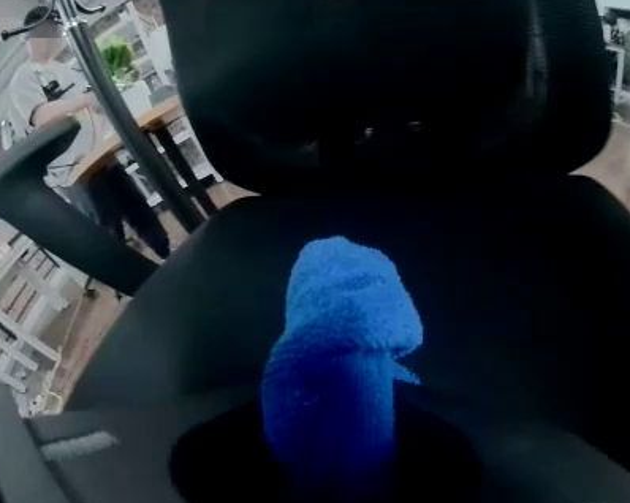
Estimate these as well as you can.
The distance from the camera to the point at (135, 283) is 0.268 m.
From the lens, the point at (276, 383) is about 0.070 m away.
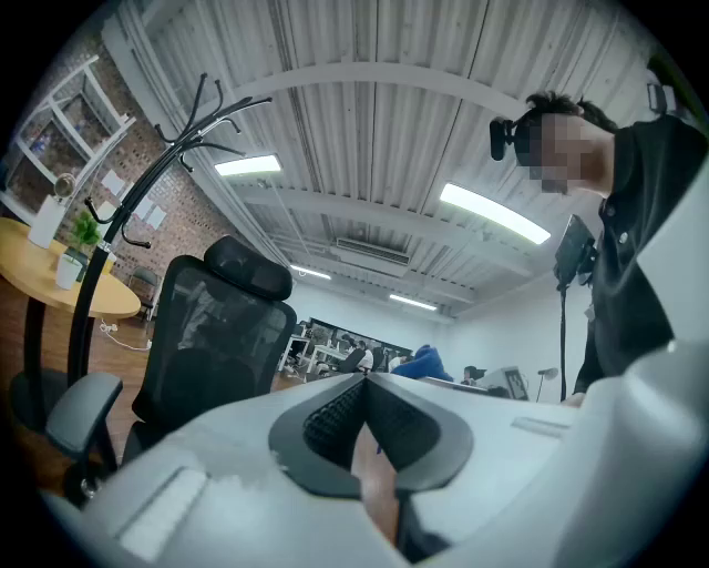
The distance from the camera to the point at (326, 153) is 1.680 m.
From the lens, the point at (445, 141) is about 1.162 m away.
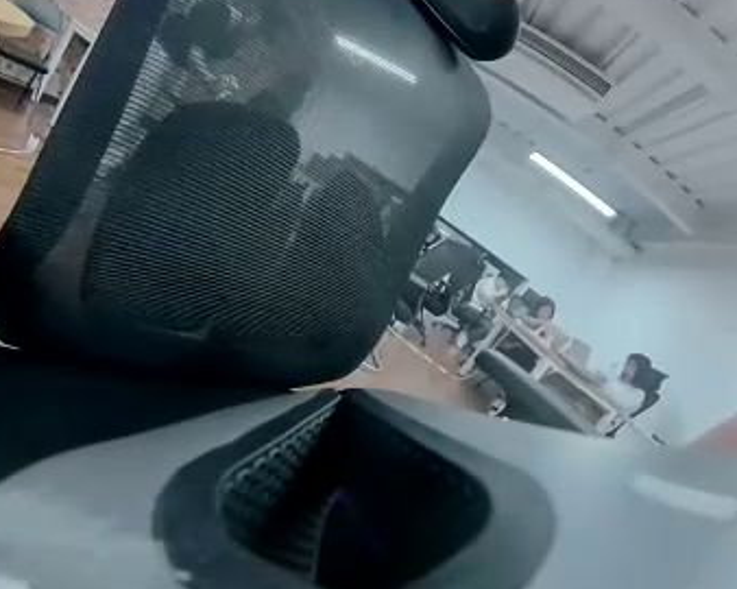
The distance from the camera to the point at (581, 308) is 3.825 m.
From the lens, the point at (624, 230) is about 3.501 m away.
